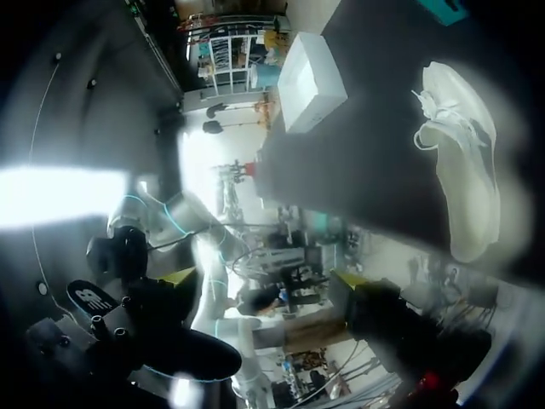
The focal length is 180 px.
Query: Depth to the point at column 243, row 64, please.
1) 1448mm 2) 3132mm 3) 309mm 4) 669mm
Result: 2
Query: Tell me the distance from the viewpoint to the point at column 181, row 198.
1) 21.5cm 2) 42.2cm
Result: 2
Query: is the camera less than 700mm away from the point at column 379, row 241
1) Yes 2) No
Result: 2
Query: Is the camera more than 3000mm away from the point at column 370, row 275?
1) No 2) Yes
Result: 1
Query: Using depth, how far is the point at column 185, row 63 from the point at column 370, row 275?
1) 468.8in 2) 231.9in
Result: 2
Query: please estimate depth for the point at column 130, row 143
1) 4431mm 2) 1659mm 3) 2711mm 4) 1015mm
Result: 3
